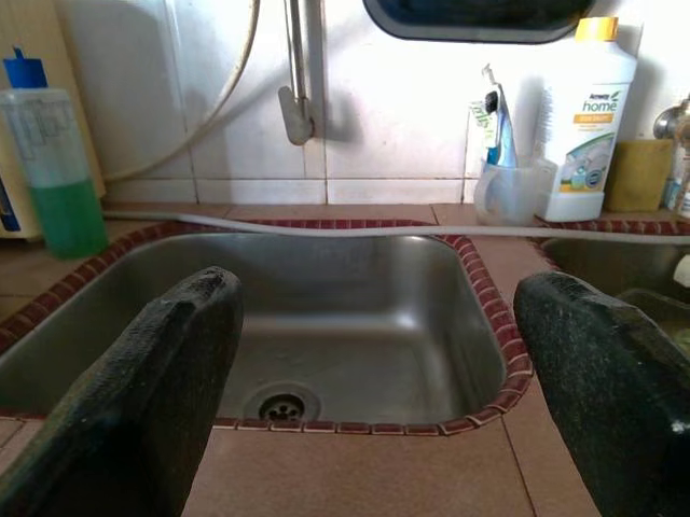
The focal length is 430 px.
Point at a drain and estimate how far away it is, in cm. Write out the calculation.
Pixel: (284, 406)
Endpoints: (260, 407), (304, 407)
Size in the image = 304 − 260 = 44 px
Actual size ≈ 4.9 cm
Distance = focal length × actual size / size in the image = 430 × 4.9 / 44 = 47.9 cm
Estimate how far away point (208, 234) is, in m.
0.543
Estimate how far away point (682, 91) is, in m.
0.516
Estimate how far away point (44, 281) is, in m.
0.416
